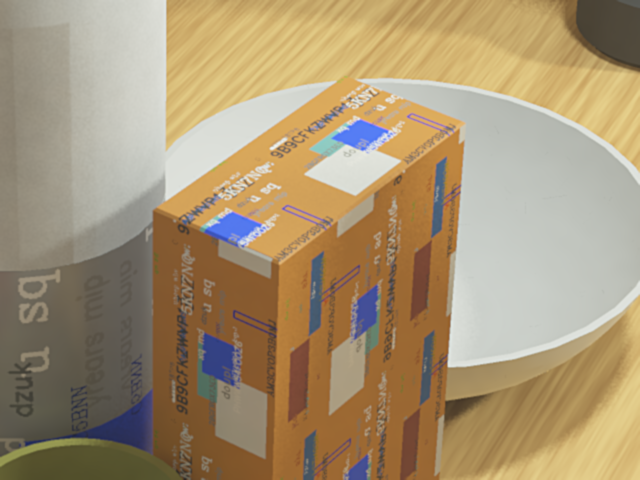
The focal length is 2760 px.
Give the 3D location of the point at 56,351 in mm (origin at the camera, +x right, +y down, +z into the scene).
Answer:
(-75, 32, 786)

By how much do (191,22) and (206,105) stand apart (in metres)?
0.070

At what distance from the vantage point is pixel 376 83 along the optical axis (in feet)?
3.503

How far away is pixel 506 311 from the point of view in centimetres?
102.0

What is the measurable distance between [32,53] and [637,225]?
33.9 cm

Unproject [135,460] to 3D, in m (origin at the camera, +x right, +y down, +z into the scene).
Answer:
(-0.053, 0.063, 0.792)

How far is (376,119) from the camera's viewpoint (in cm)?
78.8

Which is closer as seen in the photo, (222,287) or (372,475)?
(222,287)

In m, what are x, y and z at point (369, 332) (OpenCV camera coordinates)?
(0.014, 0.026, 0.785)

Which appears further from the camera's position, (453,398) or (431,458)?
(453,398)

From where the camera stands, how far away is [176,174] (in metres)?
1.020

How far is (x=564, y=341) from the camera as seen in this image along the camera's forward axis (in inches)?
36.63

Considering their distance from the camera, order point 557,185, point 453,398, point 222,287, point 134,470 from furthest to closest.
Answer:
point 557,185 → point 453,398 → point 134,470 → point 222,287

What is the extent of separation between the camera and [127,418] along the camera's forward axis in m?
0.816

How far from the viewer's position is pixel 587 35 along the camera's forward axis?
3.902 feet

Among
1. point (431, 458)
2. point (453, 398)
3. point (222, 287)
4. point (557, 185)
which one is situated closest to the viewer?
point (222, 287)

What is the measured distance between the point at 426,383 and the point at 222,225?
0.116 meters

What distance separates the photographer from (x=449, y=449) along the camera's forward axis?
95.8 cm

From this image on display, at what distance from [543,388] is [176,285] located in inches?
10.49

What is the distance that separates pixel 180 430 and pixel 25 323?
0.174ft

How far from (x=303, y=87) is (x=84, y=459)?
29.9 centimetres

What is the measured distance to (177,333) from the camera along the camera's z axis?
0.763 m

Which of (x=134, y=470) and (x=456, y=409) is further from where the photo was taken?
(x=456, y=409)
